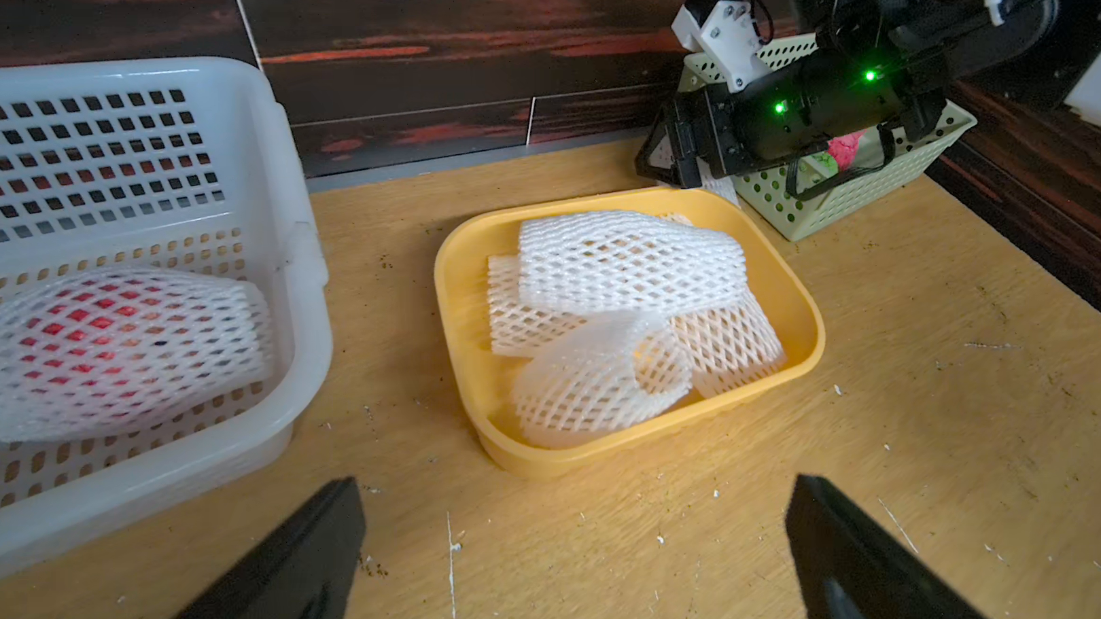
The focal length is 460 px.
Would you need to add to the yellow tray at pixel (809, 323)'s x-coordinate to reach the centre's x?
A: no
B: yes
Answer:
A
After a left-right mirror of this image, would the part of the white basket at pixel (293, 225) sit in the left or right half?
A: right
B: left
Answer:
A
